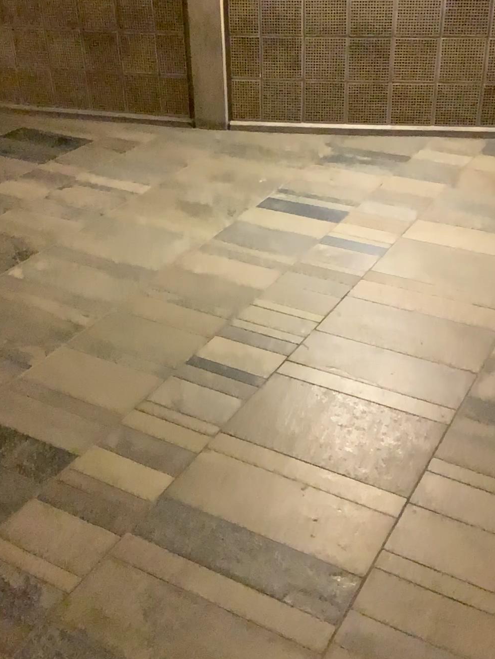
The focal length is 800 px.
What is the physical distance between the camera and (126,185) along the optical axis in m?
4.15

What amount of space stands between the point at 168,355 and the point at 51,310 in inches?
22.8

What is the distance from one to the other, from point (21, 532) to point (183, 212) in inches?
81.5

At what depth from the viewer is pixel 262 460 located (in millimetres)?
2351

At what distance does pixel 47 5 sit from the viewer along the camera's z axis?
481 cm

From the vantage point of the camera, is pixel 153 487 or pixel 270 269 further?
pixel 270 269

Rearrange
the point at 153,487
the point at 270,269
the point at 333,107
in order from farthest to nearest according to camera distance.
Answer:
the point at 333,107 > the point at 270,269 > the point at 153,487

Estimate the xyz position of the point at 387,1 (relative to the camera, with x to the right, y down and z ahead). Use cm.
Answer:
(77, -181, 432)

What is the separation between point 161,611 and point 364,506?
23.9 inches

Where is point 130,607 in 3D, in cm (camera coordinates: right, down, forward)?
(-27, 65, 191)

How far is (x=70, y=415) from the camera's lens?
2.56 metres

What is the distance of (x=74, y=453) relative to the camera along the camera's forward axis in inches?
94.6

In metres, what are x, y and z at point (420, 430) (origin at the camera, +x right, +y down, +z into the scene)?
(0.52, 0.30, 2.42)

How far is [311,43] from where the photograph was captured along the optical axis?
4532mm

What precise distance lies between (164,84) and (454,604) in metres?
3.79

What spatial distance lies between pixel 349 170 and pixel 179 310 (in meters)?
1.61

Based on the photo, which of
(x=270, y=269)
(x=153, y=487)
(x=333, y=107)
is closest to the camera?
(x=153, y=487)

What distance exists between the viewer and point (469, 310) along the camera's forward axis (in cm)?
299

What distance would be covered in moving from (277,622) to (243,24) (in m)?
3.63

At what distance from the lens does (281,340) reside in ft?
9.44

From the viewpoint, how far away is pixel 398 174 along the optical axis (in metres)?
4.18
